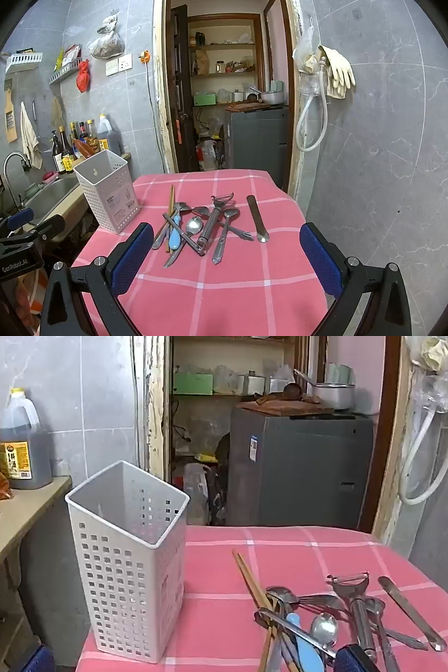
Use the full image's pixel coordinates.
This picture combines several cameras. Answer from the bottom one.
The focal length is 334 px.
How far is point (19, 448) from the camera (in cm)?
67.7
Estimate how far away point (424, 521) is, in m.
0.878
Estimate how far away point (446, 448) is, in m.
0.704
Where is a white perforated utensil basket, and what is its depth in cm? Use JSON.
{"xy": [128, 575], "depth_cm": 26.6}
